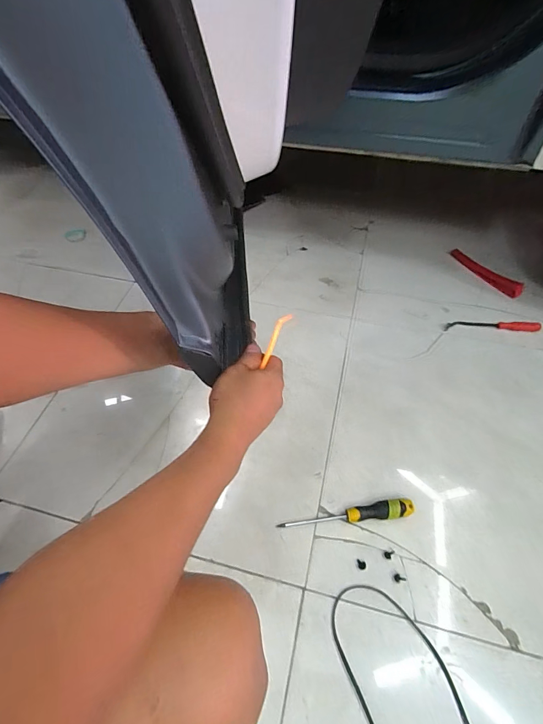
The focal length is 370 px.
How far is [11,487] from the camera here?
0.69 metres

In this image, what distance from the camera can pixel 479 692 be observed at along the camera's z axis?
1.690 ft

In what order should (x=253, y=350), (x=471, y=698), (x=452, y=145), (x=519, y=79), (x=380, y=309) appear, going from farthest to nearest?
(x=380, y=309)
(x=452, y=145)
(x=519, y=79)
(x=471, y=698)
(x=253, y=350)

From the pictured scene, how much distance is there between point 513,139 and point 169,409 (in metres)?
0.86

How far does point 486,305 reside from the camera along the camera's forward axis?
949 mm

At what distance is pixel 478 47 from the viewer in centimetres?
67.6

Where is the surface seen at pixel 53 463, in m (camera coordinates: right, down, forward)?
(-0.427, 0.199, 0.723)

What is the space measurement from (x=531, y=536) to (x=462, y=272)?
2.246 ft

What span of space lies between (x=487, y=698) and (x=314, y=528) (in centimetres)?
31.4

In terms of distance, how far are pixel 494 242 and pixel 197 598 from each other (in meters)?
1.15

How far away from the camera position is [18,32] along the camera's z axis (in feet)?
0.65

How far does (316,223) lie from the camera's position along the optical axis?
3.824ft

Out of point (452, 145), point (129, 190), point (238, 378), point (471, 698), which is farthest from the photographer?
point (452, 145)

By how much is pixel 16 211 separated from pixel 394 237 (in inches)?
49.34

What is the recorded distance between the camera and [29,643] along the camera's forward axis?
0.19 m

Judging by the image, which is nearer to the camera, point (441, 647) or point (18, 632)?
point (18, 632)

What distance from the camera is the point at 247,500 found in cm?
66.0

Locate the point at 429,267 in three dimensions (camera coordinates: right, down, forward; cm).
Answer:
(45.0, -26.9, 105.0)

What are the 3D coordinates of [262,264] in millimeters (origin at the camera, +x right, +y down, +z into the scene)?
(-26, -278, 1056)

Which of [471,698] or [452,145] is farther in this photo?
[452,145]

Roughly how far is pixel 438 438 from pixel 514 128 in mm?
609

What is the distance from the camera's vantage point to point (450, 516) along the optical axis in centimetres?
63.9

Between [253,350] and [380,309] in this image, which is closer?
[253,350]
